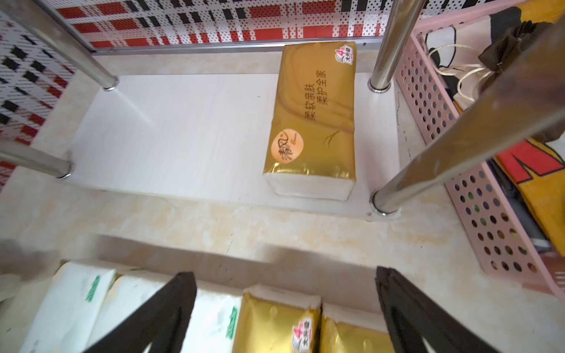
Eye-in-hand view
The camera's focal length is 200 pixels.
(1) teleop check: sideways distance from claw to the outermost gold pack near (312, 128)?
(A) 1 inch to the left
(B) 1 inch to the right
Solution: B
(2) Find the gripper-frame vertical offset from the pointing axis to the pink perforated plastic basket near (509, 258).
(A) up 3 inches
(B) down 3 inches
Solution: B
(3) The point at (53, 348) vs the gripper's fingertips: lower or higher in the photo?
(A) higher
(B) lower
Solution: B
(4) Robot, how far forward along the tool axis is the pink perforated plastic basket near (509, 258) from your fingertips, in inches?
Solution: 3 inches
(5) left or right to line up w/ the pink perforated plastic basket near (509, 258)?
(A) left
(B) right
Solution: B
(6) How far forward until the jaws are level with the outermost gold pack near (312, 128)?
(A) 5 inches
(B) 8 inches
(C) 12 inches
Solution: A
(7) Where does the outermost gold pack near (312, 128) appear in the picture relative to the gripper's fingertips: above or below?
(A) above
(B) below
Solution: A
